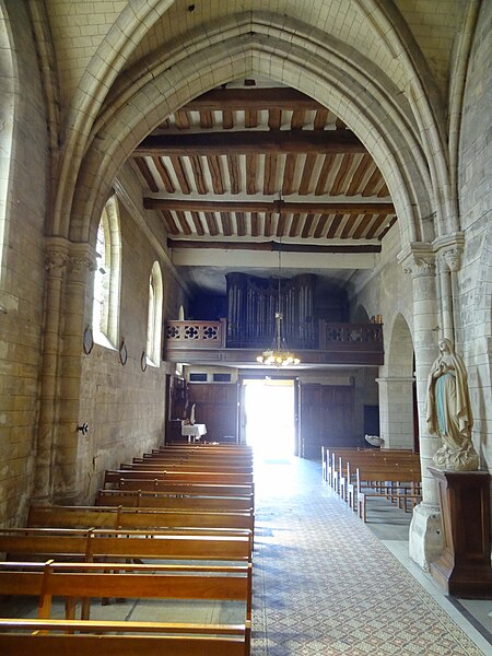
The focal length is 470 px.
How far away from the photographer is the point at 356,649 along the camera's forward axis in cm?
336

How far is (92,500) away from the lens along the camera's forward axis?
22.4 ft

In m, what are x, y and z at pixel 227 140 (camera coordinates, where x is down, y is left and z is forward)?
(-3.11, 0.30, 7.80)

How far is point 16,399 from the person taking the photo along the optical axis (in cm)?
470

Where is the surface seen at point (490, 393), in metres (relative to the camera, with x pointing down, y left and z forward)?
(0.64, -2.42, 4.66)

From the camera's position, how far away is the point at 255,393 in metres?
19.2

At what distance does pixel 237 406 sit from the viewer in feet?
51.9

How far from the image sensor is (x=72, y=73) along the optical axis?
5.43 metres

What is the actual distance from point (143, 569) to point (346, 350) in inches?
394

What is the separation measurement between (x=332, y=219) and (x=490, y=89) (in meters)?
6.63

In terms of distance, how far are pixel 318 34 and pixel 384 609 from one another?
6430 mm

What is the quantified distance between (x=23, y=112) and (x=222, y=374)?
1200cm

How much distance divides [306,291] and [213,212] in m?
5.05

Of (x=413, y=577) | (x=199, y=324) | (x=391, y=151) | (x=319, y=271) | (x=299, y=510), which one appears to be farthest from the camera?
(x=319, y=271)

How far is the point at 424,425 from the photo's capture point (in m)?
5.43

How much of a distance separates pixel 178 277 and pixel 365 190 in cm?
655

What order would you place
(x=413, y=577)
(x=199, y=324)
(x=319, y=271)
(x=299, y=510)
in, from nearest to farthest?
1. (x=413, y=577)
2. (x=299, y=510)
3. (x=199, y=324)
4. (x=319, y=271)

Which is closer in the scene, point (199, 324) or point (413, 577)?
point (413, 577)

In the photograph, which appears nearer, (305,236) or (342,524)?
(342,524)

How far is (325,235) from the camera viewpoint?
12633 millimetres

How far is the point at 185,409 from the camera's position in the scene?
587 inches

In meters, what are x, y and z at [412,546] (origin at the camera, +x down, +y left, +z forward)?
(2.51, -1.92, 5.43)
